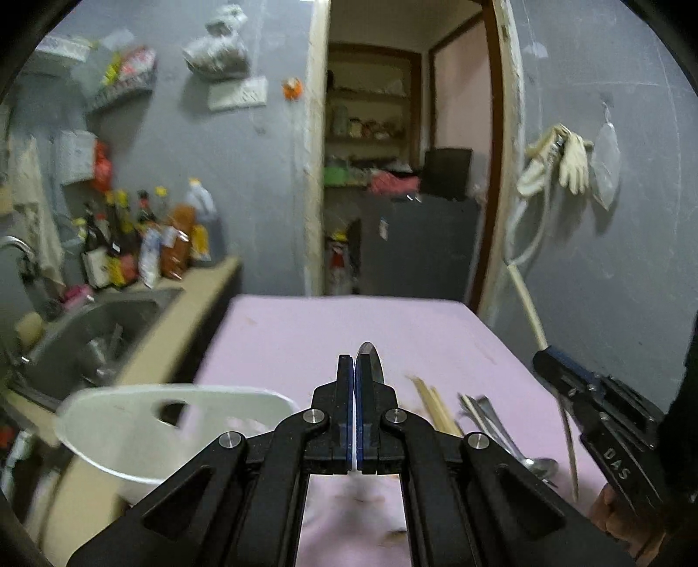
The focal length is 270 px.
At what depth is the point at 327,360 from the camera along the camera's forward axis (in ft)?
1.19

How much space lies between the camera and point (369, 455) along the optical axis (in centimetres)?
6.5

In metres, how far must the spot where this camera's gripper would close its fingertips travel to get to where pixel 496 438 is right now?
0.23

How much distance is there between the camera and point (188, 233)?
1.988 feet

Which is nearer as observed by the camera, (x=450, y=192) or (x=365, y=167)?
(x=450, y=192)

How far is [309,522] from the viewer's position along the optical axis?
16.4 cm

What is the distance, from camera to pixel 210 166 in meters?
0.64

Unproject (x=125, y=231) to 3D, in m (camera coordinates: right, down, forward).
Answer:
(-0.627, -0.175, 0.537)

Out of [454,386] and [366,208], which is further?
[366,208]

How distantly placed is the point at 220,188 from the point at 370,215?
3.046 ft

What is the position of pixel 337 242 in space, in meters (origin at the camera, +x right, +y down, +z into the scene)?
(-0.092, -0.378, 1.918)

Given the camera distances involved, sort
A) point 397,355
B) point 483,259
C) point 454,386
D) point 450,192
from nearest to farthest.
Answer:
point 454,386 < point 397,355 < point 483,259 < point 450,192

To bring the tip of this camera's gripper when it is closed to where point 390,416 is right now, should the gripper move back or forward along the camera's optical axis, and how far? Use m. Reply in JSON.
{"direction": "back", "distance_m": 0.053}

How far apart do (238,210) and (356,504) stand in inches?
29.94

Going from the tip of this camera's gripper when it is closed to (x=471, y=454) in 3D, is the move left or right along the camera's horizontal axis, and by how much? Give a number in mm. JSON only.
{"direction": "right", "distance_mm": 33}

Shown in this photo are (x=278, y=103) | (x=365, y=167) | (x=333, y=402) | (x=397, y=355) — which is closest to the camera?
(x=333, y=402)

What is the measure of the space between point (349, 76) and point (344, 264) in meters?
1.49

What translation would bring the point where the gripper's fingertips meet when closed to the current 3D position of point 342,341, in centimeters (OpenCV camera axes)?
(-1.2, 3.7, 27.3)

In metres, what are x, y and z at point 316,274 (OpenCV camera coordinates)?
(-0.108, -0.065, 0.857)

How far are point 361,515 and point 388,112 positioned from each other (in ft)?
7.46

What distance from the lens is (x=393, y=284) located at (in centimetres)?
132.2

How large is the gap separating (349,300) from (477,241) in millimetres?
1053

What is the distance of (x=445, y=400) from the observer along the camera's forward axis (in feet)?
0.99

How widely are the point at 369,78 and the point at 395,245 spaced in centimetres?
150.2

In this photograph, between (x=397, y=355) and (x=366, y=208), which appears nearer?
(x=397, y=355)

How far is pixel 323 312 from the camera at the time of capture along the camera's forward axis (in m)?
0.47

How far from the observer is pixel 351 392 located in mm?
95
